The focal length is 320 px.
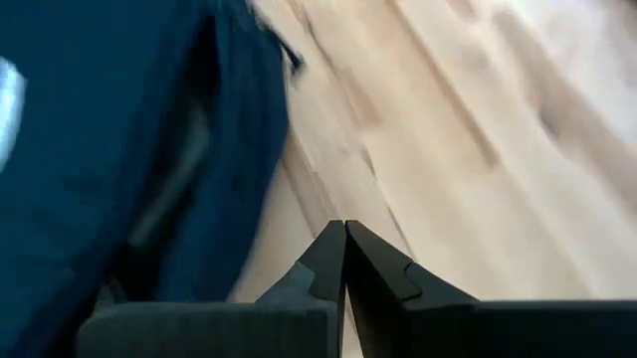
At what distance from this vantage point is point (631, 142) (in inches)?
9.60

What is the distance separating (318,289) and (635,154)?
0.301 meters

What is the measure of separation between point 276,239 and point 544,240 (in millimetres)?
188

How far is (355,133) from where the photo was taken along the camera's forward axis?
0.253 m

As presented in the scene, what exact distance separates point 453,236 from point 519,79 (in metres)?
0.147

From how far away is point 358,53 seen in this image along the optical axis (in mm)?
277

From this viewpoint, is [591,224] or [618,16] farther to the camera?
[618,16]

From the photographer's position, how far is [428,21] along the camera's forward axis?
28.6cm

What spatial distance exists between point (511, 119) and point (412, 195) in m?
0.103

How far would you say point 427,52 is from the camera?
0.906 ft

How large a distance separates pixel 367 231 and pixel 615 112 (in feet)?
0.916

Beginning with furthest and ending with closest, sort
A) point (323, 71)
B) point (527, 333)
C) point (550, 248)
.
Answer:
point (323, 71) → point (550, 248) → point (527, 333)

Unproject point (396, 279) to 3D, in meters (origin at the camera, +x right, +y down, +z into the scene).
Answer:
(0.016, 0.020, 0.065)

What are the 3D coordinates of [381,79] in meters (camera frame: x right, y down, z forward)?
(0.053, -0.084, 0.268)

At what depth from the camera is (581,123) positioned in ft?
0.821

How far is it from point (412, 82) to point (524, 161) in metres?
0.105

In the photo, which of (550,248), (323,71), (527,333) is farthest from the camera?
(323,71)

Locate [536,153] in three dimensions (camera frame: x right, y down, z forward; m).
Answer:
(0.167, -0.020, 0.244)

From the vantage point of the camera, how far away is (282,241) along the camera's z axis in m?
0.228

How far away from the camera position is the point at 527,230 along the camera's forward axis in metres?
0.225

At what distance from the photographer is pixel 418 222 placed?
0.230 m

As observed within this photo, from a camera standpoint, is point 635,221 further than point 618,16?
No

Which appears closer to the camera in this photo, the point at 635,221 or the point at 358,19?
the point at 635,221
